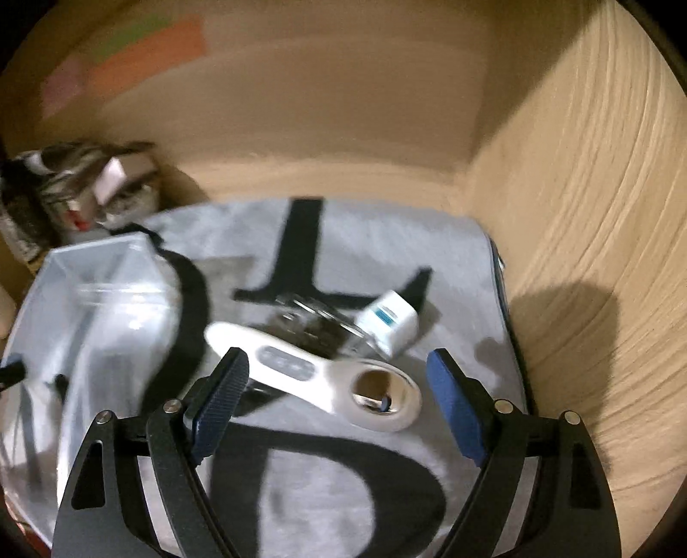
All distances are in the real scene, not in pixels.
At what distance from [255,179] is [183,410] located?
32.2 cm

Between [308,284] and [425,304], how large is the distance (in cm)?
10.3

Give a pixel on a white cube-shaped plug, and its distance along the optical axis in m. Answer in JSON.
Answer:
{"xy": [393, 324], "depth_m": 0.166}

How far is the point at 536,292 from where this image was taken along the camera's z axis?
0.163m

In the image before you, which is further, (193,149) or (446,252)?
(193,149)

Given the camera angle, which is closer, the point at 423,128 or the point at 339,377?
the point at 339,377

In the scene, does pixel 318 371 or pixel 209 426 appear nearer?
pixel 209 426

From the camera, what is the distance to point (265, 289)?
229 mm

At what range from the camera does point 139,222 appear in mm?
274

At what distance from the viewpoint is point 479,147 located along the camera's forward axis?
245mm

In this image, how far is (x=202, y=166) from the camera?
30.6 centimetres

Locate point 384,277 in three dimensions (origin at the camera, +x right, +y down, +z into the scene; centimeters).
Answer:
(4.4, -0.7, 23.7)

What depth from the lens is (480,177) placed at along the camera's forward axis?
0.254 meters

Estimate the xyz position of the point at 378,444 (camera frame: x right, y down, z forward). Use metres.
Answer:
(0.027, 0.103, 0.147)

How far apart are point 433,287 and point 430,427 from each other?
12.3 centimetres

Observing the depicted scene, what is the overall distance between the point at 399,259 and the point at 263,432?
0.190m

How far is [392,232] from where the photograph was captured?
0.257m

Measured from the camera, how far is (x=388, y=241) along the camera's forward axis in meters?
0.255
